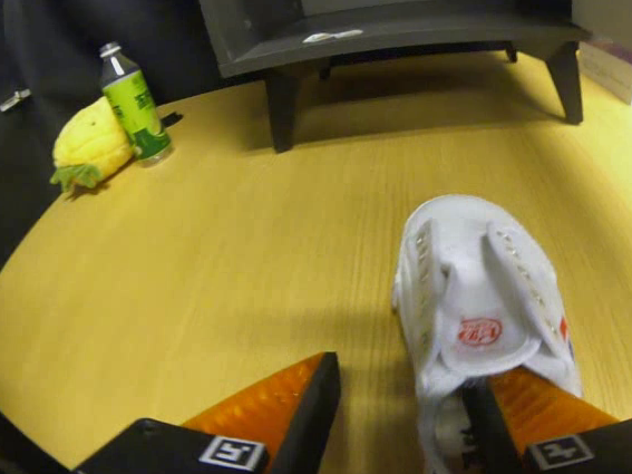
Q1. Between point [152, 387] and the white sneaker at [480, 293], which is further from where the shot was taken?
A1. point [152, 387]

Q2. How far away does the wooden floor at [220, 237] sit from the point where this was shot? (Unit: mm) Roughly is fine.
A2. around 320 millimetres

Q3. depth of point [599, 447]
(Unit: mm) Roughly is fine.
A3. around 52 millimetres

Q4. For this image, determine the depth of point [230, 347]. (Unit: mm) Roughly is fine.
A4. around 227 millimetres

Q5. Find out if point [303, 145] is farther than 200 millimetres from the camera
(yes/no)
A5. yes

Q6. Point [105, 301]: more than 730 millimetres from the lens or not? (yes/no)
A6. no

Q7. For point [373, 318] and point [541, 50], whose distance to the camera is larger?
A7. point [541, 50]

